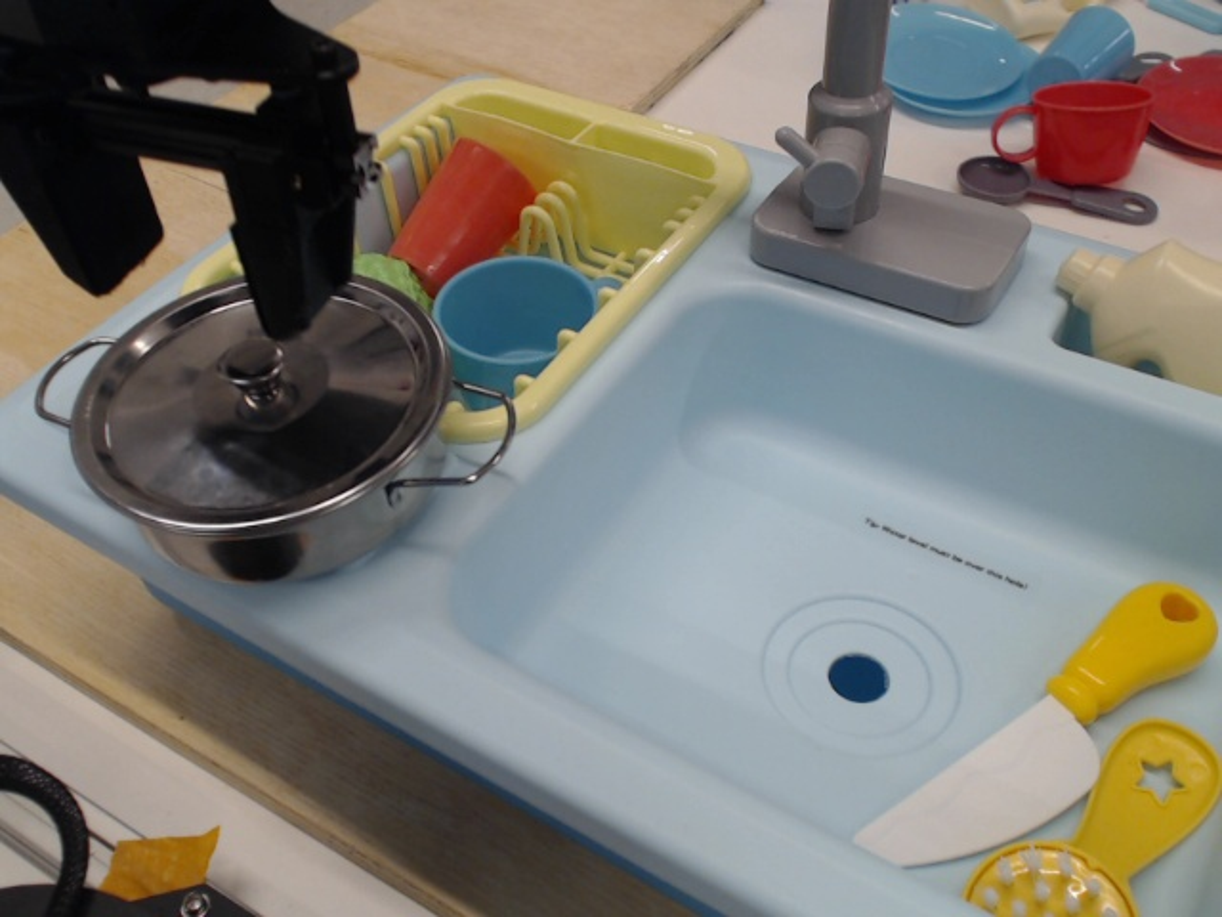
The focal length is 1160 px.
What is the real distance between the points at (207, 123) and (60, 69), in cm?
4.4
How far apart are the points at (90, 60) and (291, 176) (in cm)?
4.4
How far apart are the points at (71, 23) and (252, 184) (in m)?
0.045
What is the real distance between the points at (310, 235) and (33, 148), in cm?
6.1
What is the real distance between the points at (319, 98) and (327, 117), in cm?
0.4
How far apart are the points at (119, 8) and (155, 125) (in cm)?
3.0
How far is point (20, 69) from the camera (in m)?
0.250
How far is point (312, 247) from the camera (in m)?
0.265
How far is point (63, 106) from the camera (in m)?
0.253
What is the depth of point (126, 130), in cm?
25.1
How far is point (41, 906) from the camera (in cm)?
26.7
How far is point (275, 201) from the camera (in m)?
0.236
